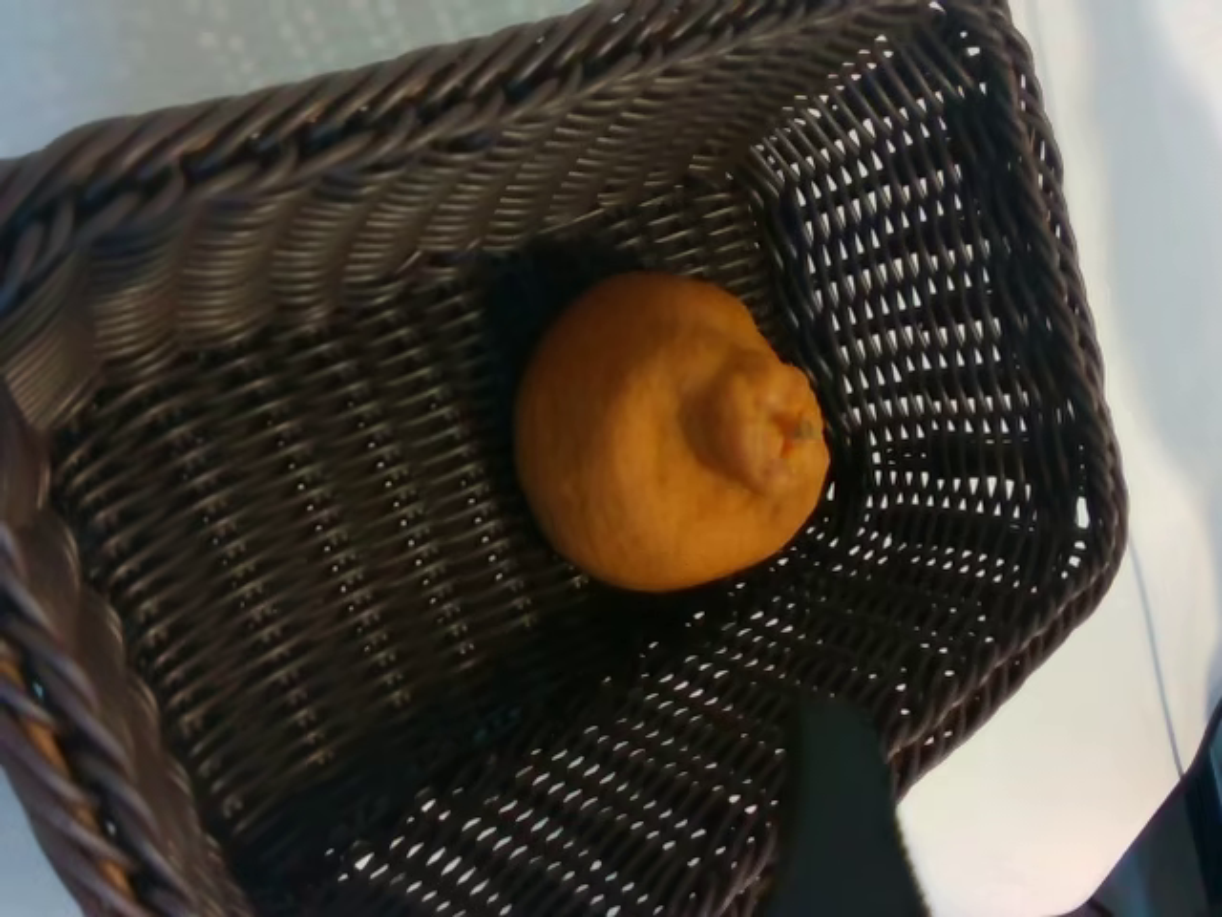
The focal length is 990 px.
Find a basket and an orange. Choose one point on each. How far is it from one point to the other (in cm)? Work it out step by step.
Basket: at (384, 113), depth ≈ 13.1 cm
Orange: at (669, 430), depth ≈ 18.3 cm
Gap in the image plane ≈ 5.8 cm
Depth gap = 18.3 − 13.1 = 5.2 cm
Straight-line distance = √(gap in the image plane² + depth gap²) = √(5.8² + 5.2²) = 7.8 cm
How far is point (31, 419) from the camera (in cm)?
14.5
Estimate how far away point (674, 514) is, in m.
0.187
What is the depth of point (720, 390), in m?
0.181
